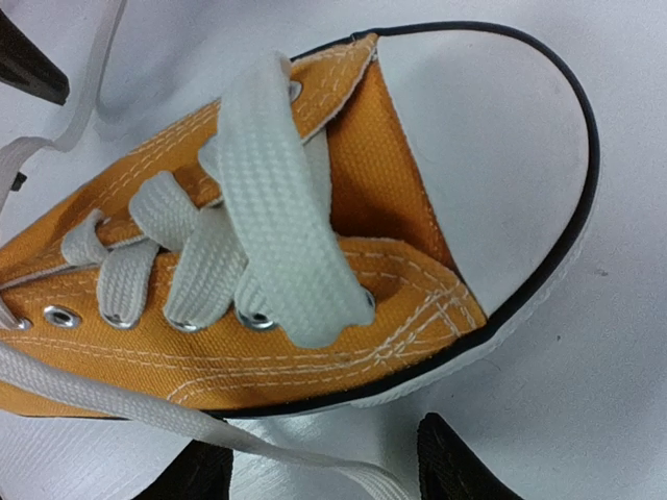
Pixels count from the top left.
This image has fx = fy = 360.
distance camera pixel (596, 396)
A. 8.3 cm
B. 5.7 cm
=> A
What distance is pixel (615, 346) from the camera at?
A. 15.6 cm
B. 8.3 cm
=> B
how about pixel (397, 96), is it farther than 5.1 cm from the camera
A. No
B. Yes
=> B
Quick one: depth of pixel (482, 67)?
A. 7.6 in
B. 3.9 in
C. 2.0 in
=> B
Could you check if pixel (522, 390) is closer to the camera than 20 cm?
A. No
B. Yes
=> B
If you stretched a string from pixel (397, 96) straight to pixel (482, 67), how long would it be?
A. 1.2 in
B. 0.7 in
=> A
